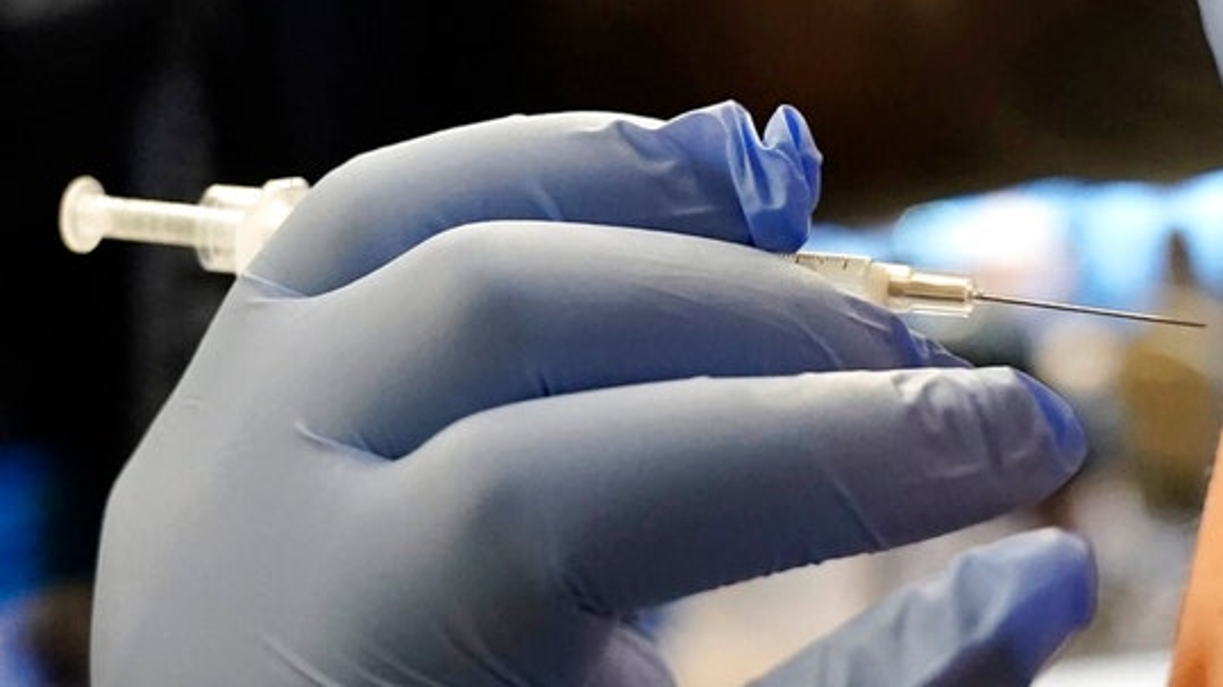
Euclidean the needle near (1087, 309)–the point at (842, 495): 0.04 m
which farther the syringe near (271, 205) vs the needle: the syringe
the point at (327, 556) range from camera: 0.23 m
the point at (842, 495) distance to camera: 0.22 m
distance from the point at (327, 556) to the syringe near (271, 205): 0.09 m
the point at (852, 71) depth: 0.34 m
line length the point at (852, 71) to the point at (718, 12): 0.02 m
